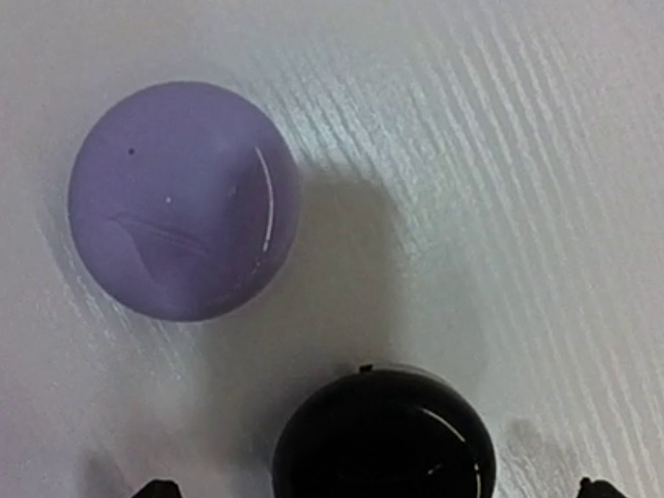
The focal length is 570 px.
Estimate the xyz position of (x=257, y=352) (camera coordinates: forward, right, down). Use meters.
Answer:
(0.129, -0.017, 0.024)

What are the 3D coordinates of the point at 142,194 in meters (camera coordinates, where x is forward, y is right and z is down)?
(0.107, -0.037, -0.011)

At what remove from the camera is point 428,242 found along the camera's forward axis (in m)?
0.128

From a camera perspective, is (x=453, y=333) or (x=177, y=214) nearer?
(x=177, y=214)

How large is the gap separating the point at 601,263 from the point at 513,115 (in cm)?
4.3

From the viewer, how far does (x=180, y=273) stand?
110 millimetres

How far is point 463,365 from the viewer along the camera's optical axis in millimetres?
130

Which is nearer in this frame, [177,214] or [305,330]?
[177,214]

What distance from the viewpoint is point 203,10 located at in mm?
123

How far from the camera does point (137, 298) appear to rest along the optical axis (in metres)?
0.111

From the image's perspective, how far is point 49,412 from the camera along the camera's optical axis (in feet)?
0.424

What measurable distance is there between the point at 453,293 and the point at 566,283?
29 mm

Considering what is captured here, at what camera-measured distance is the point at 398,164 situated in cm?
12.7

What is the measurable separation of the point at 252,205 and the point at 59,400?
0.073 metres

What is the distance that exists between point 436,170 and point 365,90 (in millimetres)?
25

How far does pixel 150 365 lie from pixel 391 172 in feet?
0.238

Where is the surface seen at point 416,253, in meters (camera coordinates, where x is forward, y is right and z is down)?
(0.128, 0.019, 0.001)

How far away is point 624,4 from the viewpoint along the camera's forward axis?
12.5 centimetres

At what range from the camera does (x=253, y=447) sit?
130 mm

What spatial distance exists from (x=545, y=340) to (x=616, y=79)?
0.069 meters
